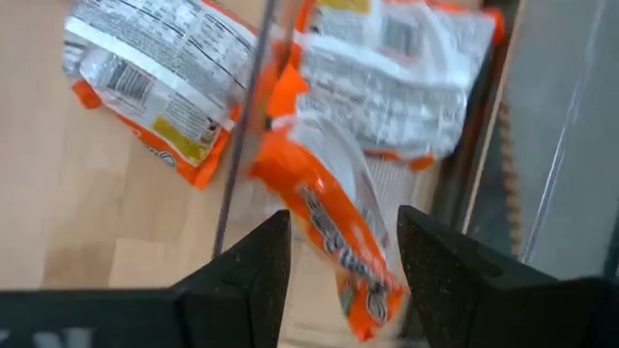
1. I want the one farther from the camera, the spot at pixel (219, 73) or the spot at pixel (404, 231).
spot at pixel (219, 73)
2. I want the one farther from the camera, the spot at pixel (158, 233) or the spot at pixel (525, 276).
spot at pixel (158, 233)
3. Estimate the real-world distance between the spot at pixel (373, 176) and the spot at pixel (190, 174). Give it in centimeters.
14.1
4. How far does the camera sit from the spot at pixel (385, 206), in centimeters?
25.5
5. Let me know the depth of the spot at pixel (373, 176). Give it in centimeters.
25.2
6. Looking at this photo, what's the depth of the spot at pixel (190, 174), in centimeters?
22.5
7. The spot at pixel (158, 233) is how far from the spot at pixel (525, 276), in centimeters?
24.0
